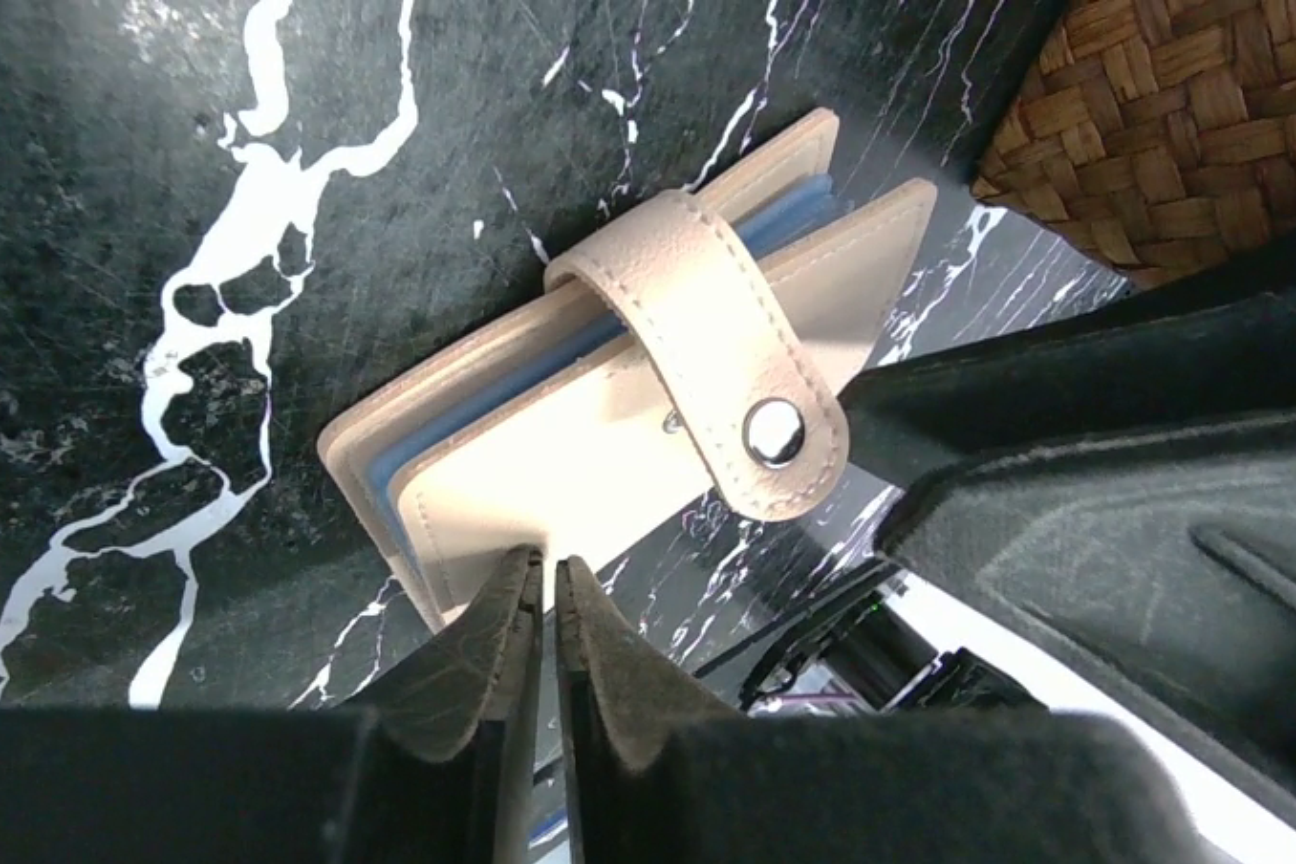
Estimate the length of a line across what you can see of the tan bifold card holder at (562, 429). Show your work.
True size ~ 10.9 cm
Opposite edges: (392, 570), (923, 230)
Size in the image = sqrt((923 - 392)**2 + (570 - 230)**2) = 631 px
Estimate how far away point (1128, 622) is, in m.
0.111
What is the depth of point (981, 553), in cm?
10.7
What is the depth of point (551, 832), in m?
0.431
